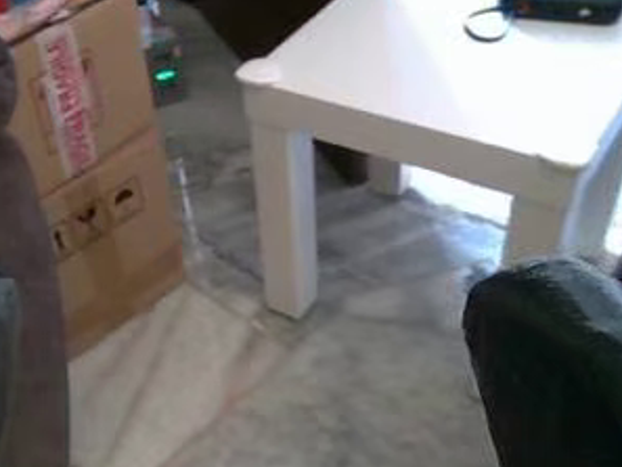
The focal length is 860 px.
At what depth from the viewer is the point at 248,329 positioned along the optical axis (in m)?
1.070

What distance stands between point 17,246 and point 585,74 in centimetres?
55.6

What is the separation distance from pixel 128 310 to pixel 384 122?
17.74 inches

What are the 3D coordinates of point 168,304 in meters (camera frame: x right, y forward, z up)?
(-0.190, 1.102, -0.095)

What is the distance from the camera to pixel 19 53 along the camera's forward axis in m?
0.811

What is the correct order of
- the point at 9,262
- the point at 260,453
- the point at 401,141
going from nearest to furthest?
1. the point at 9,262
2. the point at 401,141
3. the point at 260,453

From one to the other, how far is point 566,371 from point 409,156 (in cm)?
75.2

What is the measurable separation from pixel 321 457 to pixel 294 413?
66mm

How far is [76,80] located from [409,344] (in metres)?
0.505

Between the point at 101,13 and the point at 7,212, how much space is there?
33.7cm

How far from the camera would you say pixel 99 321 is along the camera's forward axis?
104.5 cm

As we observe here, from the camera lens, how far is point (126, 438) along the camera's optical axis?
94.7 centimetres

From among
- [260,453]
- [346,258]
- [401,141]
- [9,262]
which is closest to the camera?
[9,262]

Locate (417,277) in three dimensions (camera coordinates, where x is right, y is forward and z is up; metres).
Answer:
(0.136, 1.138, -0.058)

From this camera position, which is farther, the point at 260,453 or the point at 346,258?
the point at 346,258

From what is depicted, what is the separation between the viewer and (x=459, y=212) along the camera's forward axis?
48.54 inches

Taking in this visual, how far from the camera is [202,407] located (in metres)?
0.979

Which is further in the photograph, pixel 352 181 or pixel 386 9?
pixel 352 181

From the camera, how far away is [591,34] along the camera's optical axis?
909 millimetres

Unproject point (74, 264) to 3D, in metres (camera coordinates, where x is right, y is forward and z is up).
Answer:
(-0.281, 0.971, -0.037)

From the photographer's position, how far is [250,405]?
982 mm

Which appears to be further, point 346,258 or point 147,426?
point 346,258

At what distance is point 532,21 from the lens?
0.930m
